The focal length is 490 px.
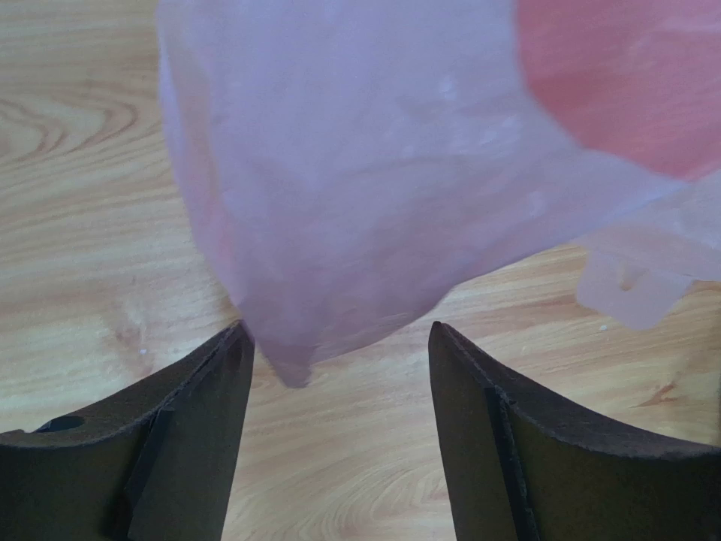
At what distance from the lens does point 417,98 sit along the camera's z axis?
0.217 meters

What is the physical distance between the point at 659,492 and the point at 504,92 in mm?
209

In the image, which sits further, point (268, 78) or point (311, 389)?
point (311, 389)

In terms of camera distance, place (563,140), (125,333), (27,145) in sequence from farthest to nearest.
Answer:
(563,140)
(125,333)
(27,145)

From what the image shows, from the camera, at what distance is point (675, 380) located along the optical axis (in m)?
0.279

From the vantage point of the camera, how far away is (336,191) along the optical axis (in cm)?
21.6

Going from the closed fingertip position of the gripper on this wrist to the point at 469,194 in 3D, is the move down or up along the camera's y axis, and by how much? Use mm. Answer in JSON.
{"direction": "up", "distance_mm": 56}

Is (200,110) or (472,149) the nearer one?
(200,110)

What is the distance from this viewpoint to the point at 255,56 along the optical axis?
19.9 centimetres

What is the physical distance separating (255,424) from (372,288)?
88 mm

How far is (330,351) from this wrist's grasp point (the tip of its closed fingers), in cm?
8.6

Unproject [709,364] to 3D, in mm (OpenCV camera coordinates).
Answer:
(198, 54, 281)

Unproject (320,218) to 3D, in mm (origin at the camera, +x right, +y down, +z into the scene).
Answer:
(-18, -23, 216)

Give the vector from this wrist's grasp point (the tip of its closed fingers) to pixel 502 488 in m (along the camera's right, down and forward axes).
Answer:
(0.030, 0.016, -0.068)

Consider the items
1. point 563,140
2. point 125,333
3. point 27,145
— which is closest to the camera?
point 27,145

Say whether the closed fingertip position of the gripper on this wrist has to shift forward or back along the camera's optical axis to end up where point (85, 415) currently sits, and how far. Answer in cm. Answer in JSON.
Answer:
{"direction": "back", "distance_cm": 7.3}

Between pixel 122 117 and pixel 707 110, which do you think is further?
pixel 707 110

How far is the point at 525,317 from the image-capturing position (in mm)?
252

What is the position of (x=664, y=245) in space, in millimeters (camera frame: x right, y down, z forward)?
(156, -13, 255)

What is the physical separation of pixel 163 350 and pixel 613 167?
23.2cm

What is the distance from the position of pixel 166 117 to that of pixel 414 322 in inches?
5.72

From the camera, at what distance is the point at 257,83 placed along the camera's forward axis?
20.1 centimetres

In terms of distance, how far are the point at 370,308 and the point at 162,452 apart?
161 mm

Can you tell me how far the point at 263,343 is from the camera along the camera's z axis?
224 mm

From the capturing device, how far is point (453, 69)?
217 millimetres

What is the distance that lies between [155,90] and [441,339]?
0.505ft

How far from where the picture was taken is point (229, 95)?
199 mm
